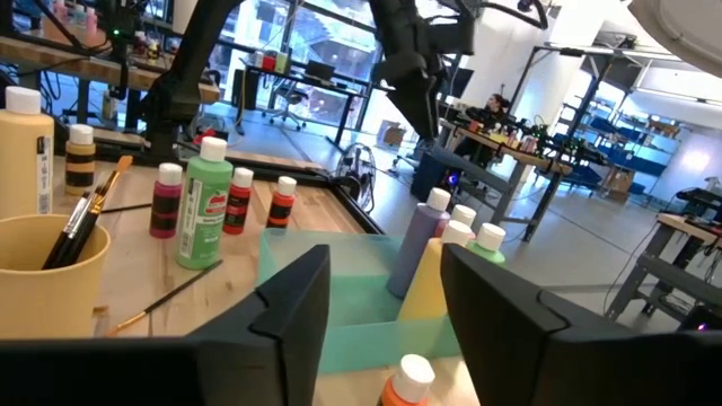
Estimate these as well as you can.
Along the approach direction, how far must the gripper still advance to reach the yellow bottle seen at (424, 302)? Approx. 24.8 cm.
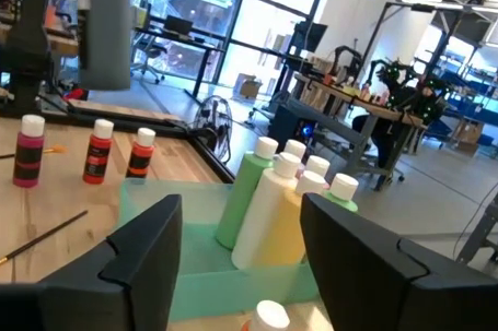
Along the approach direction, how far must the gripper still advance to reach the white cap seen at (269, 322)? Approx. 10.3 cm.
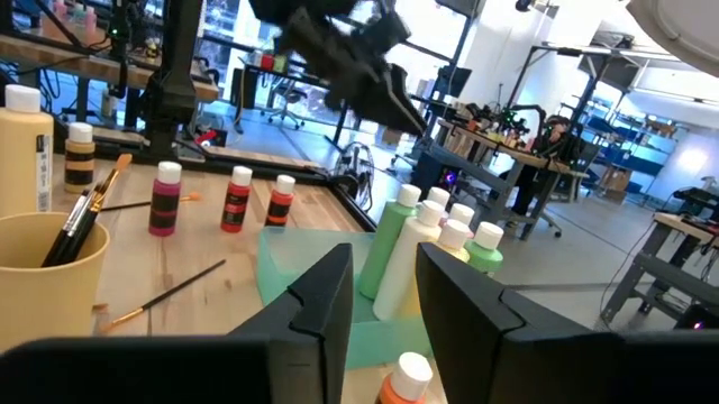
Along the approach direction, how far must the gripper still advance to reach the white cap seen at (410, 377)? Approx. 10.1 cm.
